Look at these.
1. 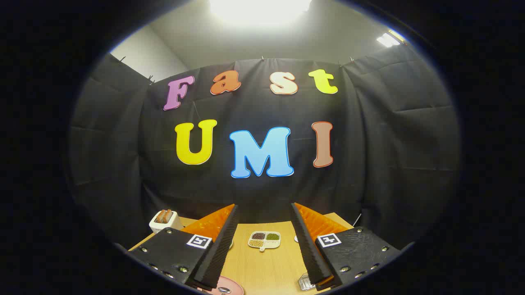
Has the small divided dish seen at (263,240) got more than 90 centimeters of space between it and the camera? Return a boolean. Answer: False
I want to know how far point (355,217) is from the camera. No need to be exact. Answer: 71 centimeters
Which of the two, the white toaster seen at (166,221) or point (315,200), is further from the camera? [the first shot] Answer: Point (315,200)
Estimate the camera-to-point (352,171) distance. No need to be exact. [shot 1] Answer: 75 centimeters
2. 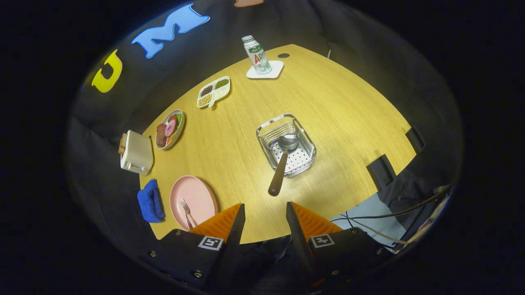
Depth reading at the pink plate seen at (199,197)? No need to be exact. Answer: 32 centimeters
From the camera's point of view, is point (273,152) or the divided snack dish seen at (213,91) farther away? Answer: The divided snack dish seen at (213,91)
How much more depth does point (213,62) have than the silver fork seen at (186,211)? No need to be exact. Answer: 20 centimeters
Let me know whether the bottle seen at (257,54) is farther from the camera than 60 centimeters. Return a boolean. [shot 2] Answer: False
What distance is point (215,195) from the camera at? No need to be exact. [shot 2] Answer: 31 centimeters
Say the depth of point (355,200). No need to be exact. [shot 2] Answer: 22 centimeters
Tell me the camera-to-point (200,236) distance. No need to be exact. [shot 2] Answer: 7 centimeters
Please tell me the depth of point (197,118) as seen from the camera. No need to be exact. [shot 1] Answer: 72 centimeters
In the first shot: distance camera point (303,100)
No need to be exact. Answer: 76 centimeters
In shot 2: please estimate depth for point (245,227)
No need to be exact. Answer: 26 centimeters
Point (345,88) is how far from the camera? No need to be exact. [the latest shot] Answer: 33 centimeters
